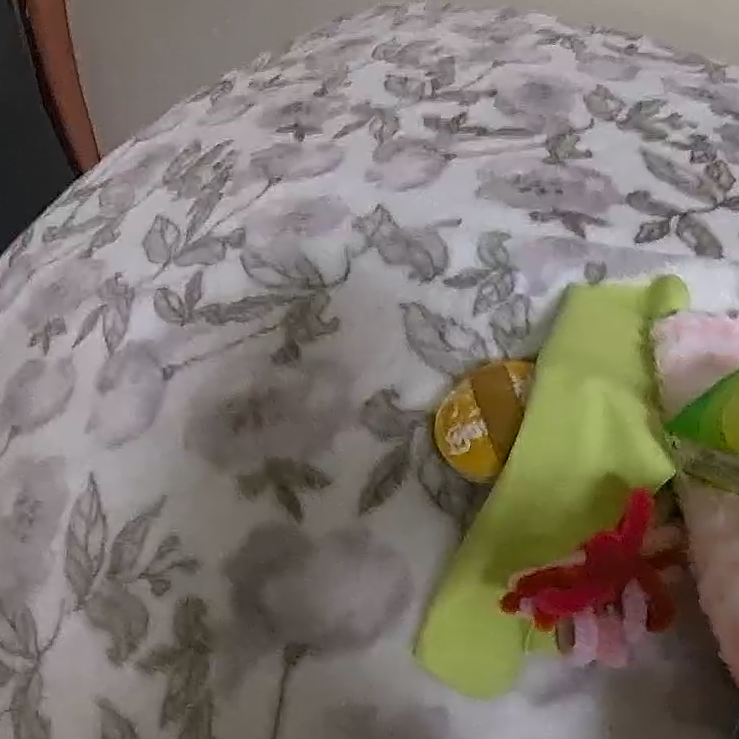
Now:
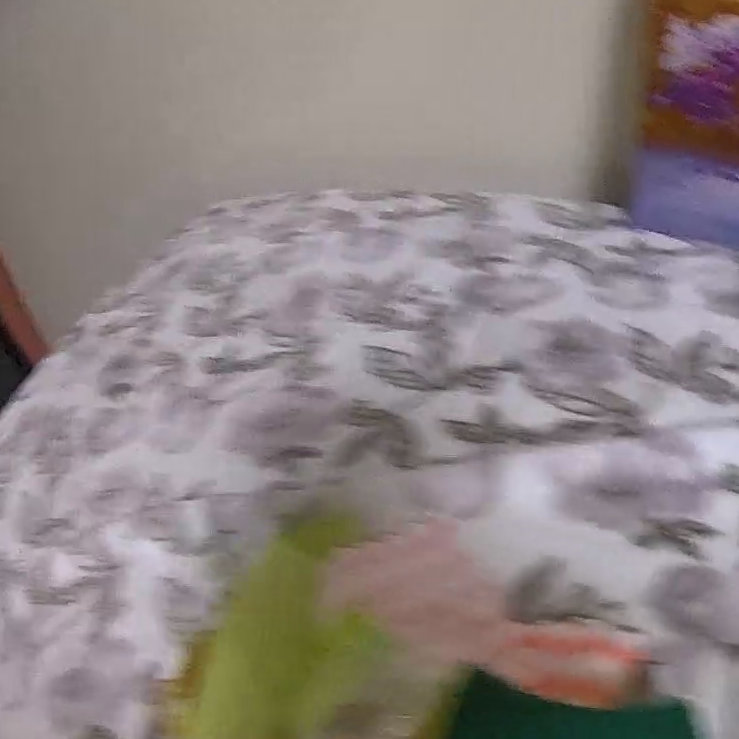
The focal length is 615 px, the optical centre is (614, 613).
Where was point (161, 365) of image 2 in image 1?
[362, 116]
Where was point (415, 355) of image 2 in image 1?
[688, 170]
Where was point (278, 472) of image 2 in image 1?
[558, 228]
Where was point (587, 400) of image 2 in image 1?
out of view
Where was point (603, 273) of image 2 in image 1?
out of view
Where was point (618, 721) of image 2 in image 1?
out of view
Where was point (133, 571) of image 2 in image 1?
[350, 291]
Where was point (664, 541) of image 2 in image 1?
out of view
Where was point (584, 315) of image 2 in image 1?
out of view
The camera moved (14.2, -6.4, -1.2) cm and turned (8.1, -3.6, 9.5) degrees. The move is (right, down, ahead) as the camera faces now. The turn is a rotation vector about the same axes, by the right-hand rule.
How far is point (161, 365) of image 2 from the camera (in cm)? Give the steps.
Same point in image 1: (362, 116)
Lens distortion: too large to triangulate
Depth ~ 33.4 cm
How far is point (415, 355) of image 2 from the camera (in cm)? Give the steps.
Same point in image 1: (688, 170)
Lens distortion: too large to triangulate
Depth ~ 32.7 cm
